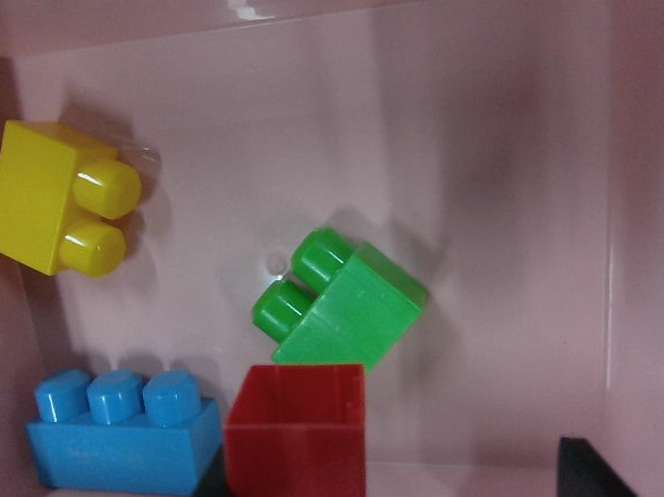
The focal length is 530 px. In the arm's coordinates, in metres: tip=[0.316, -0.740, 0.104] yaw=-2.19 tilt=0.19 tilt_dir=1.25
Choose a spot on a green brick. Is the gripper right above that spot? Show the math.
Green brick: pixel (362, 302)
Where the gripper would land: (422, 346)
Gap right in the image ≈ -0.022 m
Gap up in the image ≈ 0.031 m
Image right, in the arm's axes = (cos(yaw), sin(yaw)) = (cos(-2.19), sin(-2.19)) = (-0.580, -0.814)
Image up, in the arm's axes = (-sin(yaw), cos(yaw)) = (0.814, -0.580)
Move = gap right × image right + gap up × image up = -0.022 × (-0.580, -0.814) + 0.031 × (0.814, -0.580) = (0.038, 0.000) m
Goal = tip + move = (0.316, -0.740) + (0.038, 0.000) = (0.354, -0.740) m
Length of the move = √(0.038² + 0.000²) = 0.038 m
Lined up (within 0.02 m)? 0.038 ≥ 0.02, so no
